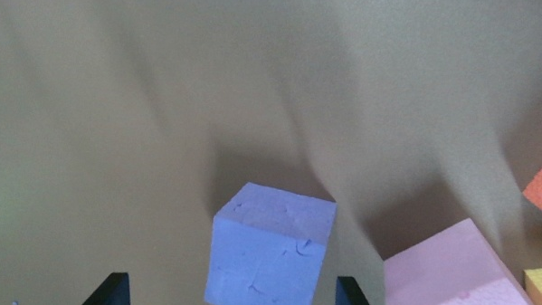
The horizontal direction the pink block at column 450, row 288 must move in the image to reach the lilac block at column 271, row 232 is left.
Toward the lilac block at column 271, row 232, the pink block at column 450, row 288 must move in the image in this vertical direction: up.
